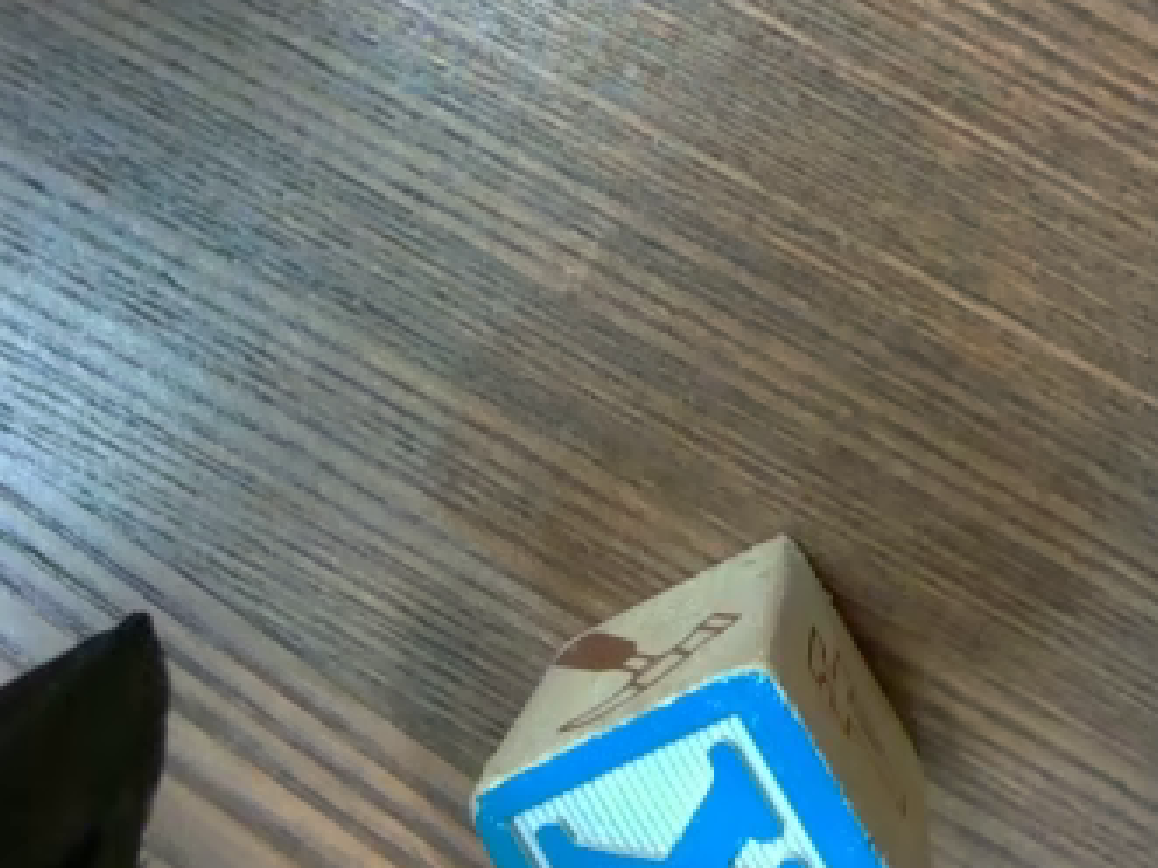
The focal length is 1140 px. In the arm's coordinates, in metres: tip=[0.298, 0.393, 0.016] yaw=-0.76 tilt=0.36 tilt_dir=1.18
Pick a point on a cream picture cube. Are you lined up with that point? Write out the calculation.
Cream picture cube: at (704, 778)
Where the gripper would land: (686, 690)
Error right in the picture ~ 0.002 m
Error up in the picture ~ -0.005 m
Picture right, in the arm's axes = (cos(yaw), sin(yaw)) = (cos(-0.76), sin(-0.76)) = (0.725, -0.689)
Picture up, in the arm's axes = (-sin(yaw), cos(yaw)) = (0.689, 0.725)
Move = error right * picture right + error up * picture up = 0.002 * (0.725, -0.689) + (-0.005) * (0.689, 0.725) = (-0.002, -0.005) m
New position = tip + move = (0.298, 0.393) + (-0.002, -0.005) = (0.296, 0.388) m
Length of the move = sqrt((-0.002)**2 + (-0.005)**2) = 0.005 m
Lined up (within 0.02 m)? 0.005 < 0.02, so yes
